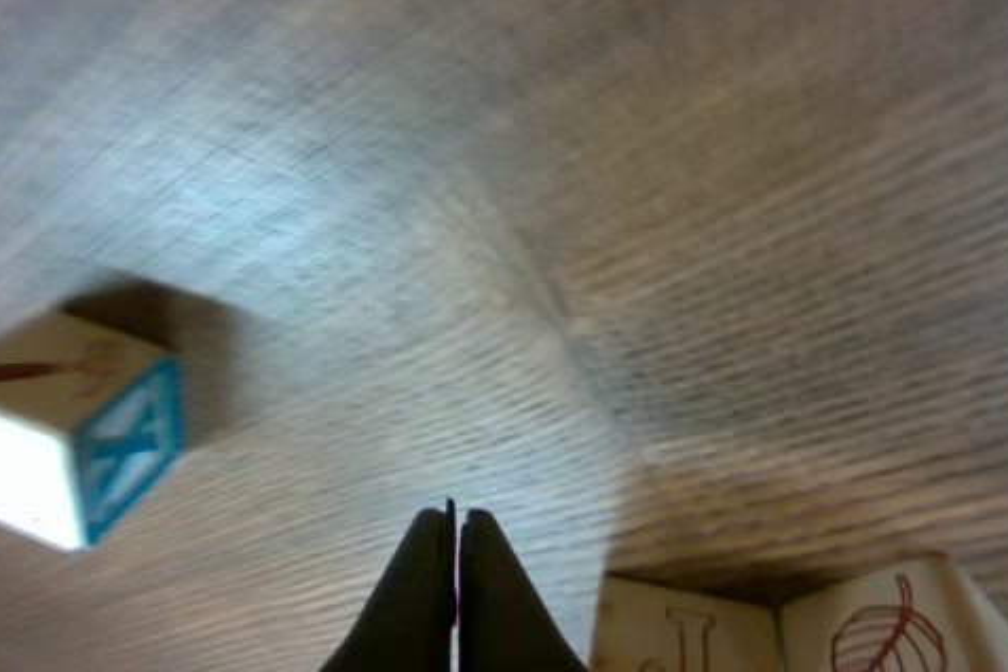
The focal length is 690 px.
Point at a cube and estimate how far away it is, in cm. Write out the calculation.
Location: (51, 415)
Opposite edges: (6, 525), (87, 323)
Size in pixels = sqrt((87 - 6)**2 + (525 - 323)**2) = 218 px
True size ~ 3.9 cm
Distance from the camera = focal length * true size / size in pixels = 690 * 3.9 / 218 = 12.3 cm
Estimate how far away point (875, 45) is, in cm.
7.9
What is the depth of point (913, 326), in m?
0.092
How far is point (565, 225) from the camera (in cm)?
10.0
